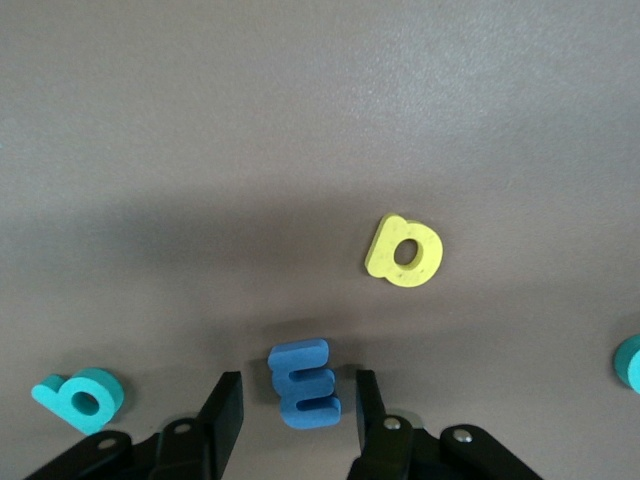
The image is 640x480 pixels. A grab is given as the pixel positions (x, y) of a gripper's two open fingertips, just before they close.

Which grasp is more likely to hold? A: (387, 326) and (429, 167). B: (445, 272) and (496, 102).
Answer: A

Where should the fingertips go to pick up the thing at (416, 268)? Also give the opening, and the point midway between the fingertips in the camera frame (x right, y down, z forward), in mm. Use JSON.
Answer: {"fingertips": [[344, 229], [463, 272]], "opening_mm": 48, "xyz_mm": [31, 2, 146]}

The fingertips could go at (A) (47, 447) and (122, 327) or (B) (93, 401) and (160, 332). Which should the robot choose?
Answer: A

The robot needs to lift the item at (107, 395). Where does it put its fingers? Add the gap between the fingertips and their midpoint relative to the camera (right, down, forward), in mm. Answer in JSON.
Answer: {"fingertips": [[58, 425], [115, 353]], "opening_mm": 46, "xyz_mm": [-101, 62, 164]}

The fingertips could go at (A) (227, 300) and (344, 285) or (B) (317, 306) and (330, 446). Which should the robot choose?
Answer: B

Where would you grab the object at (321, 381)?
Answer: [[252, 391], [362, 373]]

